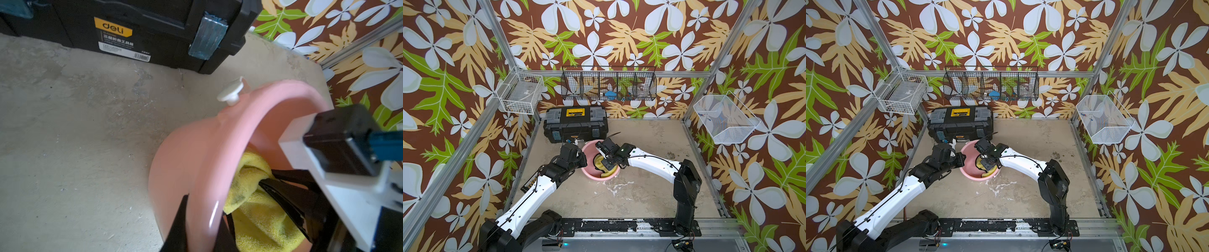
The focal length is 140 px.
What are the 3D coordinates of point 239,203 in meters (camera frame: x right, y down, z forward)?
(0.049, 0.090, 0.172)

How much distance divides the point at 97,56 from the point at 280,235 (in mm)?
395

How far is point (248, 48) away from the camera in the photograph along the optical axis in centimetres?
46.9

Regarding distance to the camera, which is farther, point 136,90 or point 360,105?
point 136,90

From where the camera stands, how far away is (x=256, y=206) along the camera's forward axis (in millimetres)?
203

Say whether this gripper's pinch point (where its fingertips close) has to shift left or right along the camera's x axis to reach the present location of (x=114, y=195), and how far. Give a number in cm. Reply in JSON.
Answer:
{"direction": "left", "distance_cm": 13.5}

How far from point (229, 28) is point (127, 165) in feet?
0.892

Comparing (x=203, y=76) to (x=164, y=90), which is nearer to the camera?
(x=164, y=90)

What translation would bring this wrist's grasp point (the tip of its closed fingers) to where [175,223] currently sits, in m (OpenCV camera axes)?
(-0.012, -0.004, -0.025)

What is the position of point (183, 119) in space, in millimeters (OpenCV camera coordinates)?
(-36, -8, 303)

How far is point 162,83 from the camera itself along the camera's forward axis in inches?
12.06

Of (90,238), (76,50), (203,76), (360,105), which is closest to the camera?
(360,105)

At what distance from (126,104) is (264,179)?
25.9cm

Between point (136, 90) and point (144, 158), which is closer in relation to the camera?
point (144, 158)

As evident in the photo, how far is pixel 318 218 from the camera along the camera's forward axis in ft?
0.394

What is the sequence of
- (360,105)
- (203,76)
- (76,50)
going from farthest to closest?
(203,76), (76,50), (360,105)

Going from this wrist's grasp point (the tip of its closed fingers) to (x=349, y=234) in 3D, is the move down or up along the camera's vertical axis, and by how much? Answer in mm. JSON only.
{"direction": "down", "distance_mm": 30}

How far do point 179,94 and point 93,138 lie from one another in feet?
0.573

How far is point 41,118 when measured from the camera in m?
0.210

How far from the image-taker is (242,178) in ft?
0.580

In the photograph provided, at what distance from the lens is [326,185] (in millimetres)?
96

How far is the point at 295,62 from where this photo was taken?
1.890ft

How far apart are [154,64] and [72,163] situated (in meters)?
0.225

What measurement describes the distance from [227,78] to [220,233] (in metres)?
0.370

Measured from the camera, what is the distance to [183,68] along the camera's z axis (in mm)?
330

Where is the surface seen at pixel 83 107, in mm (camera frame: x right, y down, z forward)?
(-195, -25, 235)

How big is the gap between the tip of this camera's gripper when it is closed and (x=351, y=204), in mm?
103
